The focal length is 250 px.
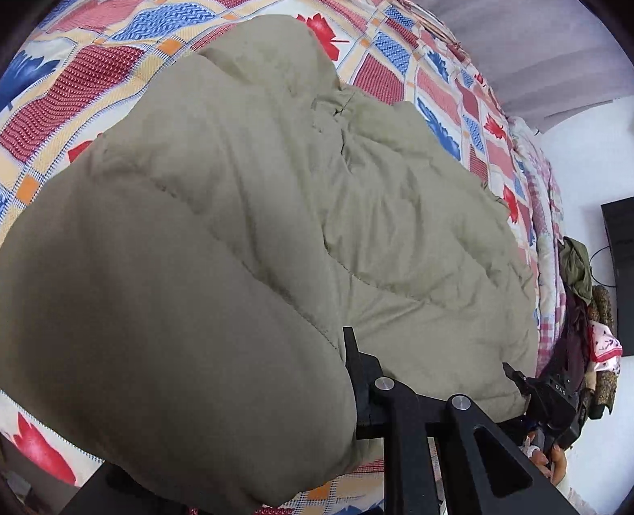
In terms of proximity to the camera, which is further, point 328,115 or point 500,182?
point 500,182

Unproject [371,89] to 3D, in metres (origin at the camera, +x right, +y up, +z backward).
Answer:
(0.079, 0.248, -0.303)

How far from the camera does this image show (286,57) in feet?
0.51

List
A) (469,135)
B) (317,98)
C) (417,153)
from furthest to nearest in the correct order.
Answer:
(469,135) → (417,153) → (317,98)

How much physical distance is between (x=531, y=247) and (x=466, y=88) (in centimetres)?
53.7

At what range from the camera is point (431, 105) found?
0.39 metres

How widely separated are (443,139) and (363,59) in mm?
200

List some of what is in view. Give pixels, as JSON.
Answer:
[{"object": "puffy olive padded coat", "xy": [244, 205]}]

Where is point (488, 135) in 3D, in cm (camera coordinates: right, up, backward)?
(49.0, 36.0, -53.4)

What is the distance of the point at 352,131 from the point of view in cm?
20.1

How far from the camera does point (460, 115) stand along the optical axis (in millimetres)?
455

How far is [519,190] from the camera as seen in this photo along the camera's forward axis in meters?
0.58

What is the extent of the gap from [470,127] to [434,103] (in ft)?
0.50

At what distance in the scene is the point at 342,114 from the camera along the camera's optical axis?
0.643 ft

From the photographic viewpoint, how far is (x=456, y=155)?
15.59 inches

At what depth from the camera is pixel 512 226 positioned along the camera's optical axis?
1.490 feet

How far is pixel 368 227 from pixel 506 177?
632 mm

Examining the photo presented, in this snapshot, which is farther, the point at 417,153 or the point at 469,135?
the point at 469,135
